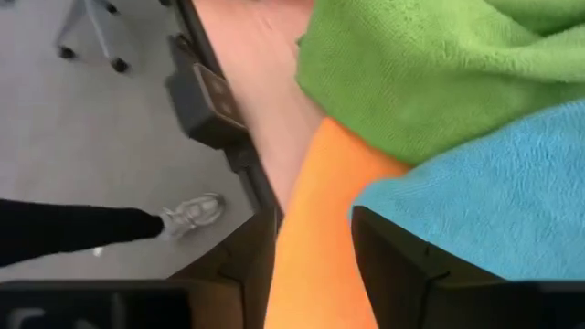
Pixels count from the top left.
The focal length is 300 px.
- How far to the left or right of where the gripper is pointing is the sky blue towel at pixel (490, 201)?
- right by 9.0 cm
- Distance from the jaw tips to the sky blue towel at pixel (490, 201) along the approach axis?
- 3.6 cm
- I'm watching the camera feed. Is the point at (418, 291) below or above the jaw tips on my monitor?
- below
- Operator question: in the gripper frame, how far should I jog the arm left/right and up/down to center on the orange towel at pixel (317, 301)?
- right by 0.7 cm, then down by 8.7 cm
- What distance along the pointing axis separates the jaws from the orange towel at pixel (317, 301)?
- 4.7 cm
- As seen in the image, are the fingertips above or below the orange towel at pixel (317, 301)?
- above
